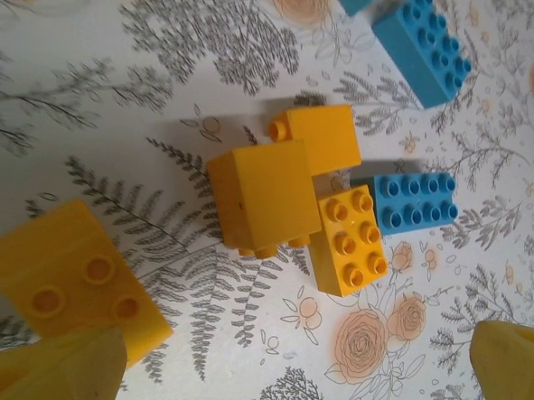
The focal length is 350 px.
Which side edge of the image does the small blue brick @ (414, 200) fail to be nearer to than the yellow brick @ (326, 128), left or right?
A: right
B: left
B
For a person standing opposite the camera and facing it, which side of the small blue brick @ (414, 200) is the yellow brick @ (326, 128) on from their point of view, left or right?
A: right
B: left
A
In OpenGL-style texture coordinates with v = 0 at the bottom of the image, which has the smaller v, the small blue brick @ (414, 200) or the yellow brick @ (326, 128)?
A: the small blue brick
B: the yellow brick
A
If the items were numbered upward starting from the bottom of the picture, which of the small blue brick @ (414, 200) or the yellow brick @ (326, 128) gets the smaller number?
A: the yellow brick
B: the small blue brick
B
